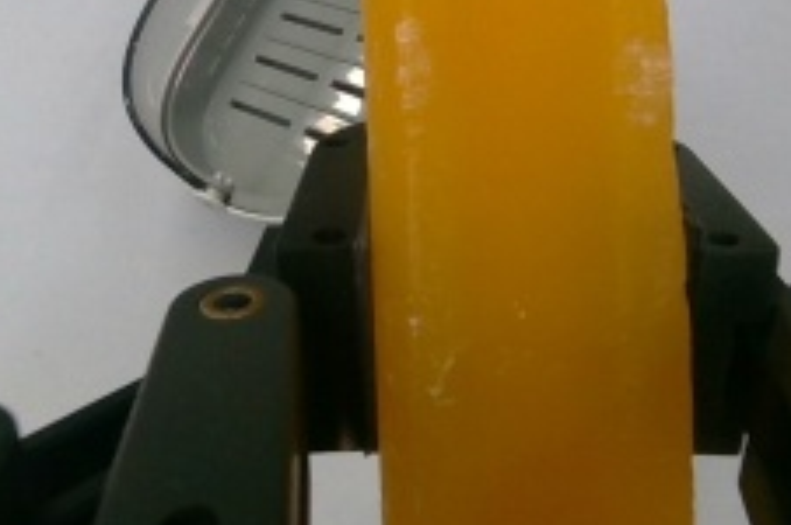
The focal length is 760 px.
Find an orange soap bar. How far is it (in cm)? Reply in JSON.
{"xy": [526, 208], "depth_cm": 7.8}
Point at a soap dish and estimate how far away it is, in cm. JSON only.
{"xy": [250, 71], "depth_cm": 22.4}
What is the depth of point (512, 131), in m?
0.08
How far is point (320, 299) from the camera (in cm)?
8.2
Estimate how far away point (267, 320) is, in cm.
7.3
